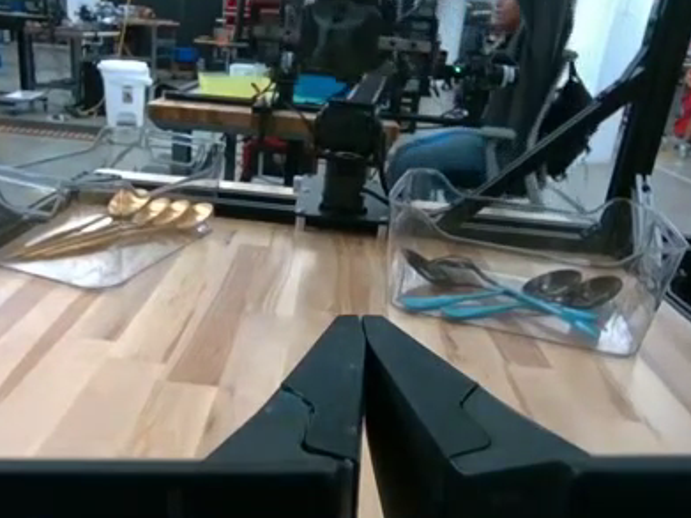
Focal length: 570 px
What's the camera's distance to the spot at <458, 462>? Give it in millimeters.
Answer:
59
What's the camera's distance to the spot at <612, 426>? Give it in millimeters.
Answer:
423
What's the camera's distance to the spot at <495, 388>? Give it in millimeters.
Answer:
454
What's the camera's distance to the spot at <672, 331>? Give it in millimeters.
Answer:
582
